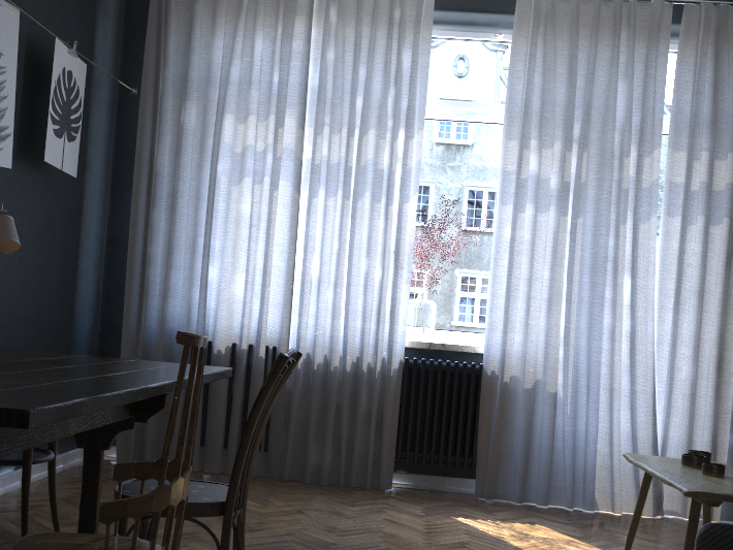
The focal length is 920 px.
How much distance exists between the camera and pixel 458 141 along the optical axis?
550 cm

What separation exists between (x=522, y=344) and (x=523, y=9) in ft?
5.99

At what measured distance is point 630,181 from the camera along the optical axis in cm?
505

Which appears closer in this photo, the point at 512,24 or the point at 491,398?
the point at 491,398

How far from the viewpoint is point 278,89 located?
5152 mm

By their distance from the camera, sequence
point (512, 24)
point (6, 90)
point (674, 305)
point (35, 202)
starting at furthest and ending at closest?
point (512, 24), point (674, 305), point (35, 202), point (6, 90)

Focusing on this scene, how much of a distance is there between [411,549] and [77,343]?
91.9 inches

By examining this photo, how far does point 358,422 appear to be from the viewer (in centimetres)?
499

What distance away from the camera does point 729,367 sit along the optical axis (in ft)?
16.1

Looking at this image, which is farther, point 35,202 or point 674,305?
point 674,305

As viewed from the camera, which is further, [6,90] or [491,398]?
[491,398]

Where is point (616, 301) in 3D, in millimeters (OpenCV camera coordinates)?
(1339, 146, 4933)

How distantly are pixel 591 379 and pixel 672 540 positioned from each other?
962 millimetres

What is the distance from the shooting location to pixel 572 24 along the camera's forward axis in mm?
5082

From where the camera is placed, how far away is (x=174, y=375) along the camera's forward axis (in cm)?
241

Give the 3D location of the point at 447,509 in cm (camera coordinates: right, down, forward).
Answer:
(41, 119, 461)

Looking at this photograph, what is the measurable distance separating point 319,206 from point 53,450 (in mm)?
2237

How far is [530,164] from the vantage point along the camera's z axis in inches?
200

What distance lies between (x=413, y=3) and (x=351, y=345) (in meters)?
1.91

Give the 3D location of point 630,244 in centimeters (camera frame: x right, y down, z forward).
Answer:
(143, -17, 502)

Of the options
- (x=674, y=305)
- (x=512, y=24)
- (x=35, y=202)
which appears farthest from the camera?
(x=512, y=24)

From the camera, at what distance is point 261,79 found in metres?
5.18

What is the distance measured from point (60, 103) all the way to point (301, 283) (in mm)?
1558
